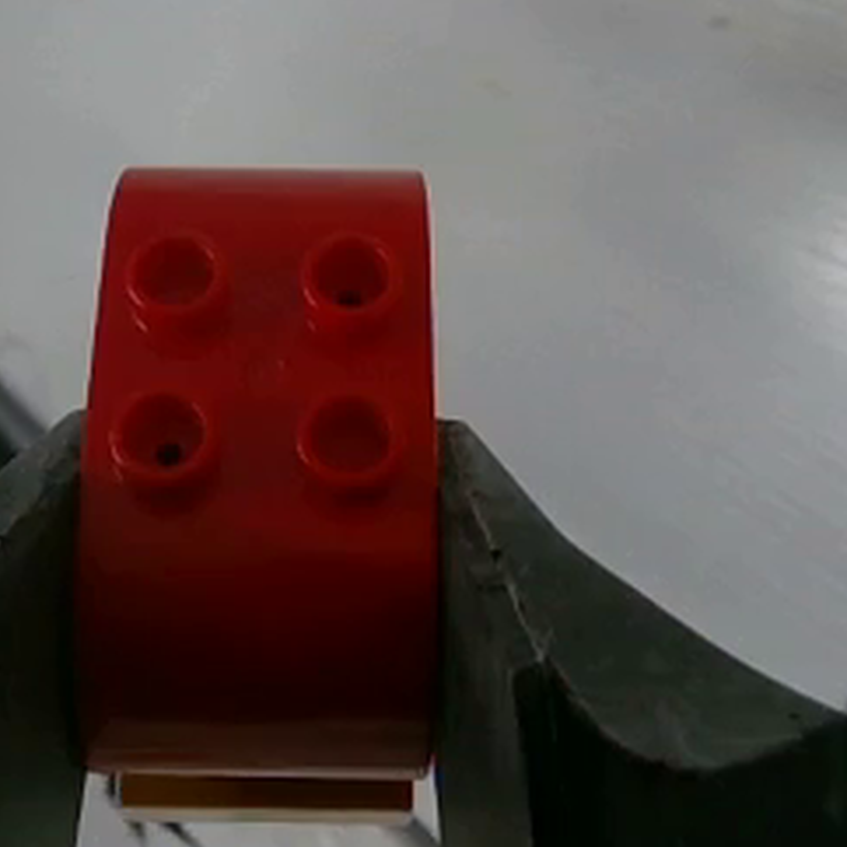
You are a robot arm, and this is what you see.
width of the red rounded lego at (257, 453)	32 millimeters
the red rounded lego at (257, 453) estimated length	63 millimeters
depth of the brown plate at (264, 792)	134 millimeters
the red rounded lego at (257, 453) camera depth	121 millimeters
